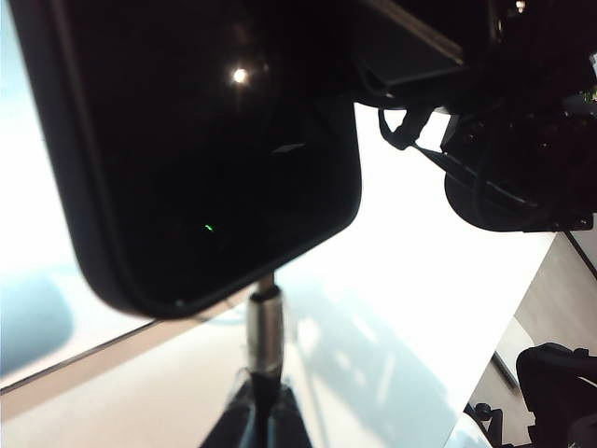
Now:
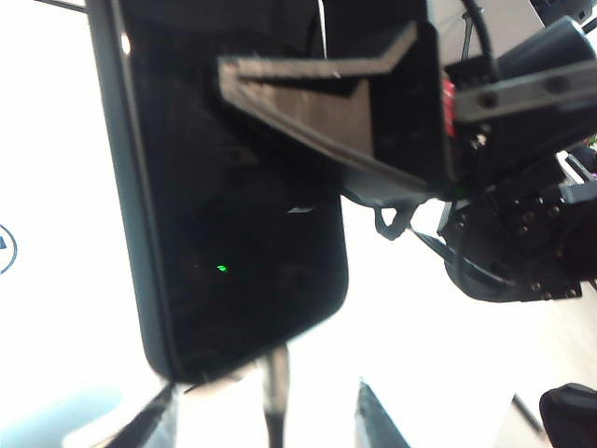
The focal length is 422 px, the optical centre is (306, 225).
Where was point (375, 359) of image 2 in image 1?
[363, 306]
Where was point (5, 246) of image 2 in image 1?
out of view
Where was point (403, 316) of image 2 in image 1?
[394, 266]
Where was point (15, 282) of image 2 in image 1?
out of view
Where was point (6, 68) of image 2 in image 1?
out of view
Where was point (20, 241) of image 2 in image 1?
out of view
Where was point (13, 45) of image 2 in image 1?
out of view
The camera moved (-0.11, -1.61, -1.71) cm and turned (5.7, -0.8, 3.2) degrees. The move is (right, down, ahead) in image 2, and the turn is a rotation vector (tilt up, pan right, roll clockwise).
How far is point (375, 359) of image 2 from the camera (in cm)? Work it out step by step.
Same point in image 1: (363, 306)
Lens distortion: small
With the camera's turn undone = (363, 306) rotated by (-5.7, 0.8, -3.2) degrees = (376, 347)
Disparity in y = 347 - 359 = -12 px
Pixels from centre = 347 - 225 = 122 px
Depth = (focal length * move down - pixels from centre * move ahead) / disparity = (422 * (-1.61) - 122 * (-1.71)) / (-12) = (-679.42 - (-208.62)) / (-12) = -470.8 / (-12) = 39.2 cm
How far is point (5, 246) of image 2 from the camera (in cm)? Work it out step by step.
Same point in image 1: out of view, so can't triangulate
Estimated depth ~ 22.5 cm
